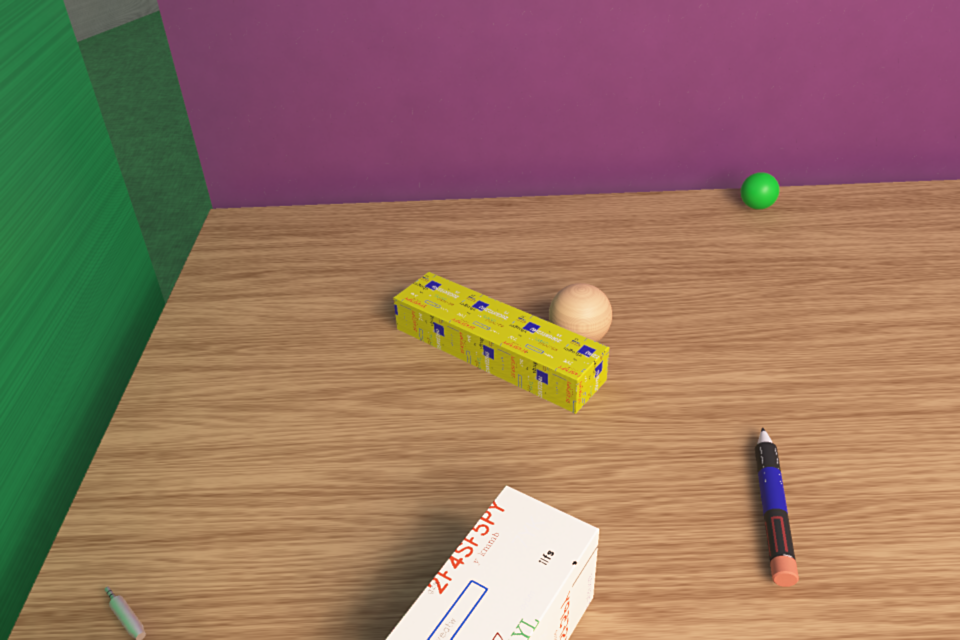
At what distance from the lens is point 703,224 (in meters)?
0.87

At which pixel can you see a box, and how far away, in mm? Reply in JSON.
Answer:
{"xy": [503, 341], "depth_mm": 670}

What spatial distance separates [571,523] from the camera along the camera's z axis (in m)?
0.48

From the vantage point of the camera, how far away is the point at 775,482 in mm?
572

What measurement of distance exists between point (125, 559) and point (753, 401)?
48.3cm

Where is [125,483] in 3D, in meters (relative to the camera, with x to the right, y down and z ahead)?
(-0.265, 0.122, 0.612)

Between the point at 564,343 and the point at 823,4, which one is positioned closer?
the point at 564,343

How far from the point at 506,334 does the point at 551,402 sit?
0.07 metres

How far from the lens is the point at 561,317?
0.69 meters

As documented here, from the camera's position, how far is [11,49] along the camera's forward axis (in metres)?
0.71

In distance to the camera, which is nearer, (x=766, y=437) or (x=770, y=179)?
(x=766, y=437)

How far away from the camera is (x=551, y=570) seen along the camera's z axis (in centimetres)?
45.7

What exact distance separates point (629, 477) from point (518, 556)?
0.16 metres

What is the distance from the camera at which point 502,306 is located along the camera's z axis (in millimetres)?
707

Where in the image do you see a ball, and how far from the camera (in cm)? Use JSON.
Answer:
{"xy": [760, 190], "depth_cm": 86.5}

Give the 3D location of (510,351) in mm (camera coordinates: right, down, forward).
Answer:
(25, 26, 662)

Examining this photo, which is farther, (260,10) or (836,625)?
(260,10)

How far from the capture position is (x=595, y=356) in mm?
651

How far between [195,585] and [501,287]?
38.8 cm
